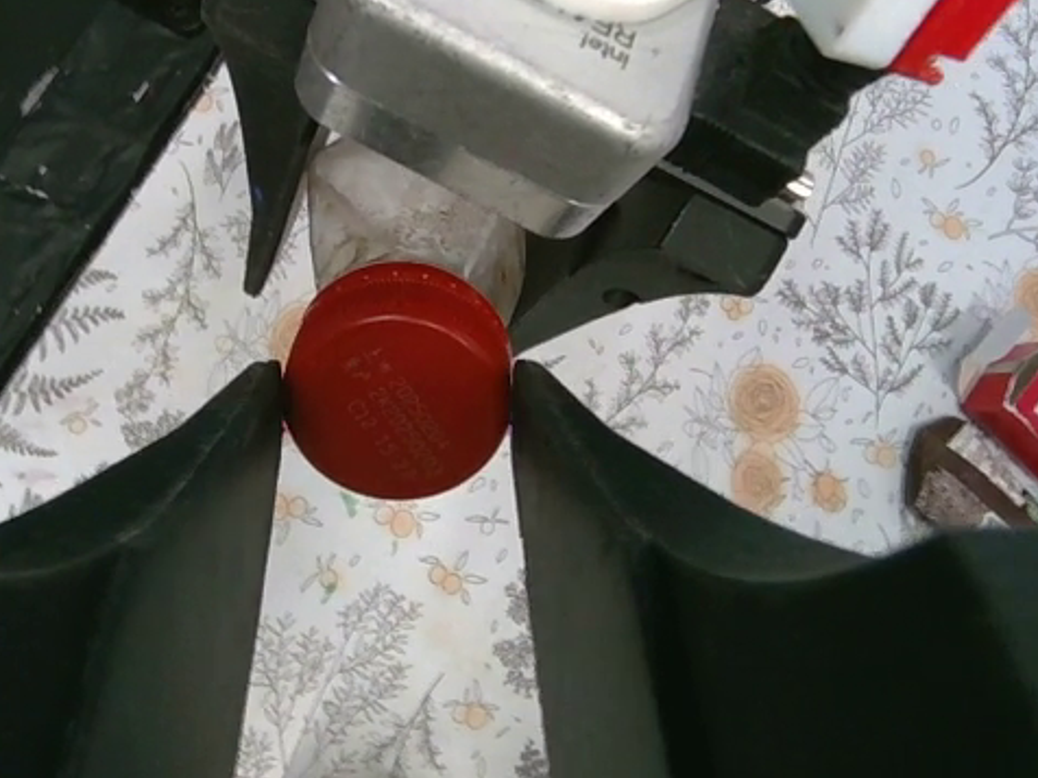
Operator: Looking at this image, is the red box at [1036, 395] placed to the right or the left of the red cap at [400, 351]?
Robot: right
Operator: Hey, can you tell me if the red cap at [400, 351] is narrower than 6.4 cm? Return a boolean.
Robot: true
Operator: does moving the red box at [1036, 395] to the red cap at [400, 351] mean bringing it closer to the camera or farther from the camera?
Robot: closer
